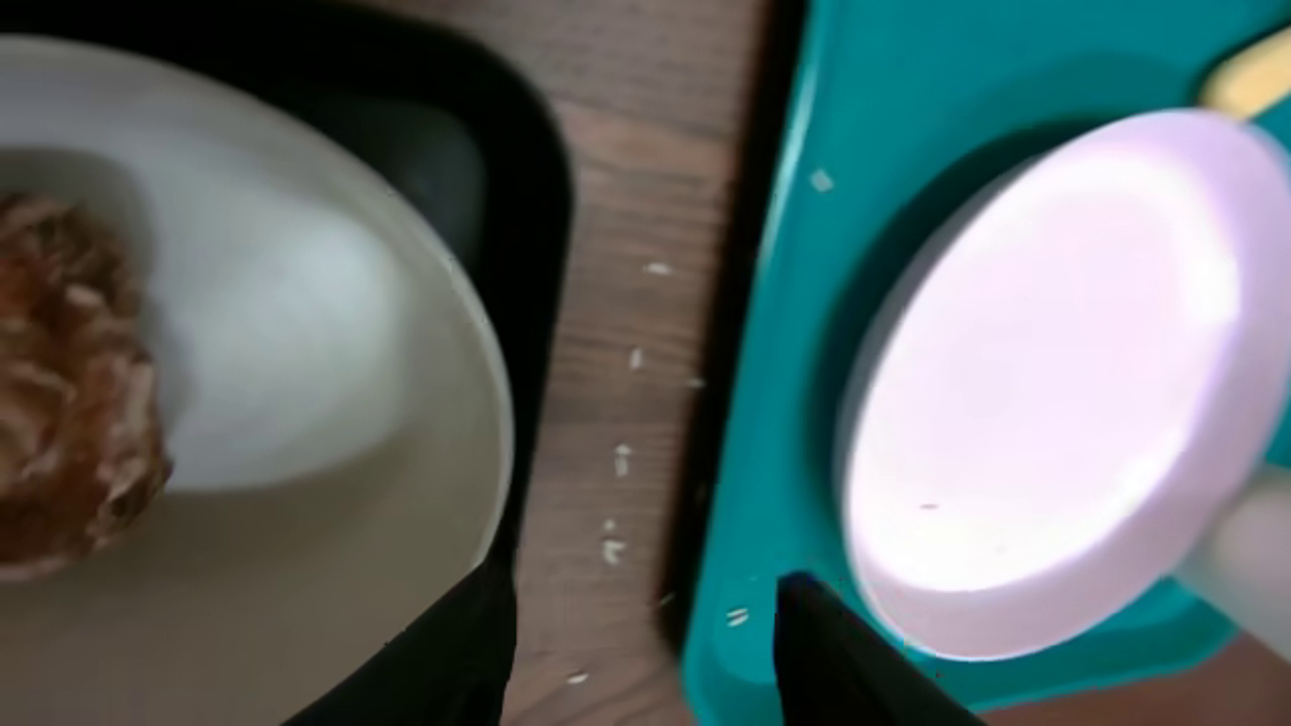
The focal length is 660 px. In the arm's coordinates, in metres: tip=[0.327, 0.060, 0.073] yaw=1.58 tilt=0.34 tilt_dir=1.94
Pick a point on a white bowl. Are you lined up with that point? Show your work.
White bowl: at (307, 450)
Where the gripper would land: (542, 392)
Offset right in the image: about -0.056 m
Offset up in the image: about -0.005 m
Image right, in the arm's axes = (cos(yaw), sin(yaw)) = (cos(1.58), sin(1.58)) = (-0.009, 1.000)
Image up, in the arm's axes = (-sin(yaw), cos(yaw)) = (-1.000, -0.009)
Move = offset right * image right + offset up * image up = -0.056 * (-0.009, 1.000) + (-0.005) * (-1.000, -0.009) = (0.006, -0.056) m
New position = tip + move = (0.327, 0.060) + (0.006, -0.056) = (0.333, 0.004) m
Distance to move = sqrt(0.006^2 + (-0.056)^2) = 0.056 m
Lined up (within 0.02 m)? 0.056 >= 0.02, so no
